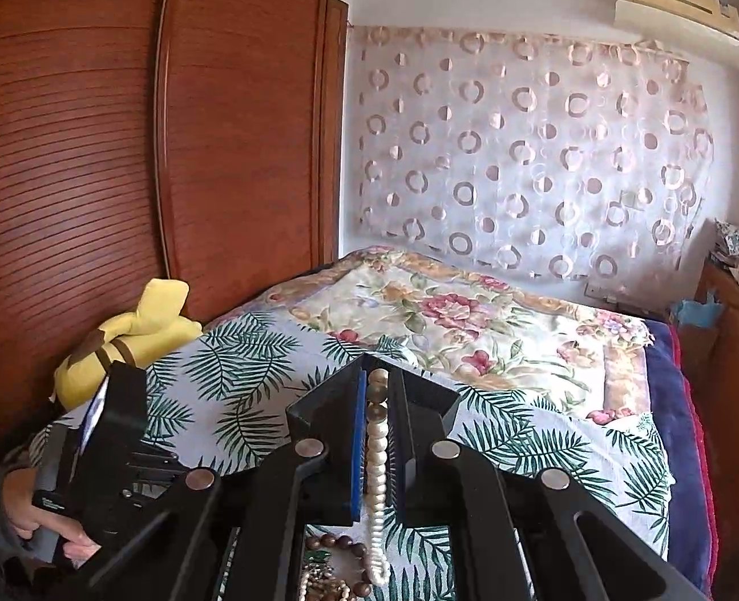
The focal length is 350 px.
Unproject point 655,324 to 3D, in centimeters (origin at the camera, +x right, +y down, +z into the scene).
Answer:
(116.1, 10.4, 108.0)

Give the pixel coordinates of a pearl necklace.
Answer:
[376,480]

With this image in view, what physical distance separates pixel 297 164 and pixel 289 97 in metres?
0.27

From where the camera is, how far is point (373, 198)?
234.1 centimetres

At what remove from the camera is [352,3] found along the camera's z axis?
1.83 meters

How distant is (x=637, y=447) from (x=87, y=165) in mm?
1200

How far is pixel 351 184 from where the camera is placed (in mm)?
2381

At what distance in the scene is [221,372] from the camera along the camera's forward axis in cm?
44.9

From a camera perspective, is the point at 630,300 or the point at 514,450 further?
the point at 630,300

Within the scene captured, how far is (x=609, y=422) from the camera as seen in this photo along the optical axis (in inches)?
26.59

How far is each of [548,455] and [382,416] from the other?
30.9 centimetres

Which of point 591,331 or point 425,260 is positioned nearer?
point 591,331

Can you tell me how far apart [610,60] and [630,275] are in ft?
4.09

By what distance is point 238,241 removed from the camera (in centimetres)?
114.4

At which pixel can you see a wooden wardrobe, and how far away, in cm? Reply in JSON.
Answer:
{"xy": [94, 137], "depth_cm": 61.0}

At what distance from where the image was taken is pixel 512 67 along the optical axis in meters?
1.57

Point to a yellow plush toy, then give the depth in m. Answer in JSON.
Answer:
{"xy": [137, 330], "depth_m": 0.634}

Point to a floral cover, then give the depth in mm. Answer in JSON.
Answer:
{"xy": [464, 319], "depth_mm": 1163}

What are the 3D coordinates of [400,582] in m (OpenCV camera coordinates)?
(0.023, 0.224, 0.212)

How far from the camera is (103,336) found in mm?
544

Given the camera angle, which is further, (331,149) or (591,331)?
(331,149)
